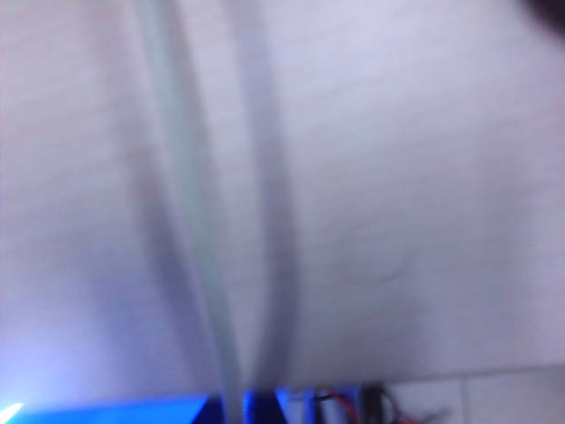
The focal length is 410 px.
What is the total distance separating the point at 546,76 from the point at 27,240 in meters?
0.079

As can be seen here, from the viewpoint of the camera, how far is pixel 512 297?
6.1 centimetres

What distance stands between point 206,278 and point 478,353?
0.045 metres

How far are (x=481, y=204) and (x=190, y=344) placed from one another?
51mm

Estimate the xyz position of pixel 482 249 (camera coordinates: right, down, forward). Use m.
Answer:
(0.029, 0.005, 0.060)

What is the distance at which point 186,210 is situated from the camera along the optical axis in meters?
0.062

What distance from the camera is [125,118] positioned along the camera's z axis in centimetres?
5.9

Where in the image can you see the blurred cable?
(189, 195)

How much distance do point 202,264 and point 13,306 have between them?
0.035 m

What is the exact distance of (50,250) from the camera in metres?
0.067

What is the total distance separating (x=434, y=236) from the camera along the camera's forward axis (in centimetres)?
6.0

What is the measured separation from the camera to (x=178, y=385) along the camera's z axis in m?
0.073

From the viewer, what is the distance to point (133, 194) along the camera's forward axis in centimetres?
6.2

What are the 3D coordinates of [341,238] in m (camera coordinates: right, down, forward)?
(0.009, 0.004, 0.061)

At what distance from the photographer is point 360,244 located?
61 millimetres
